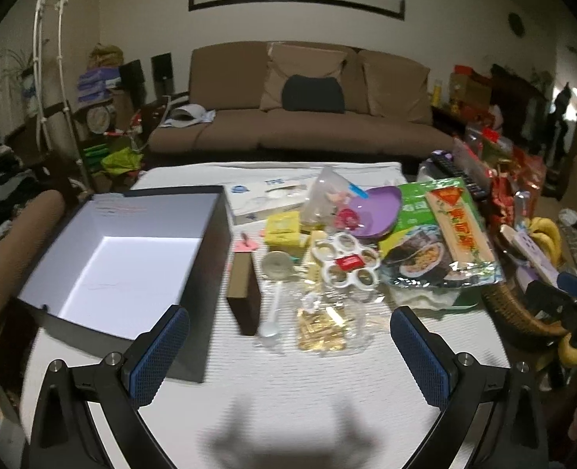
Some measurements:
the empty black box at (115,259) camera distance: 39.6 cm.
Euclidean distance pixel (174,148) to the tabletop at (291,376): 117.4 cm.
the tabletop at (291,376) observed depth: 26.1 cm.
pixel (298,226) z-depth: 39.3 cm.
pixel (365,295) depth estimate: 33.7 cm.
